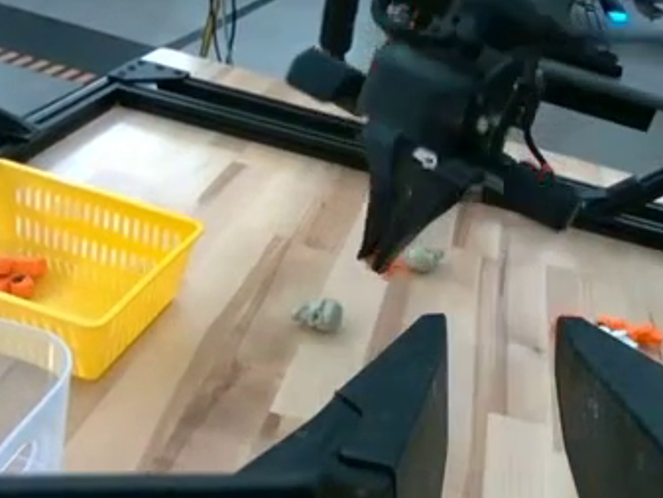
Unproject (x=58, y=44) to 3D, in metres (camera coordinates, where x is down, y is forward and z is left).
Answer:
(-0.924, 3.091, 1.208)

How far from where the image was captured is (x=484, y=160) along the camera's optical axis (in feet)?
1.121

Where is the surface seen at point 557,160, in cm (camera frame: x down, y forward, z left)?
(-10.6, 73.0, -27.1)

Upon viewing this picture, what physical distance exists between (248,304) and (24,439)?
0.204 meters

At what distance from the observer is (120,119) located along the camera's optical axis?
2.163 feet

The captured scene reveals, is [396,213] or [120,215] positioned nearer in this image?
[396,213]

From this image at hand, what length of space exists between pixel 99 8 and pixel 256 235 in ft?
11.410

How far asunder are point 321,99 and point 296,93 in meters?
0.396

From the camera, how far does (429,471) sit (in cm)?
7.7

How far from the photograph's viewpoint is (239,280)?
0.485 m

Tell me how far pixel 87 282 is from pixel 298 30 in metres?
3.303

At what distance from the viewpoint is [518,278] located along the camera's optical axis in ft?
1.748

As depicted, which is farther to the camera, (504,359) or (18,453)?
(504,359)

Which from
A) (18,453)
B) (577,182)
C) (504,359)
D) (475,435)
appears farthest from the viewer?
(577,182)

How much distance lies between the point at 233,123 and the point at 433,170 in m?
0.362

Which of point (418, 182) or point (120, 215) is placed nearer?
point (418, 182)

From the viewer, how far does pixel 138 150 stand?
61.5 centimetres

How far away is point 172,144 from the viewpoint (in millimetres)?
635

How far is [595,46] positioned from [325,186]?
0.518m

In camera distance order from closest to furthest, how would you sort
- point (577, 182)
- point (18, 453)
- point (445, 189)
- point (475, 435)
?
point (18, 453), point (445, 189), point (475, 435), point (577, 182)

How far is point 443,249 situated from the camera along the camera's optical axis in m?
0.554

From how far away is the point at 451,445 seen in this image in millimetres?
380

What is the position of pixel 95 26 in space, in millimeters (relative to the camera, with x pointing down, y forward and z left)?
(-1098, 3350, 1141)
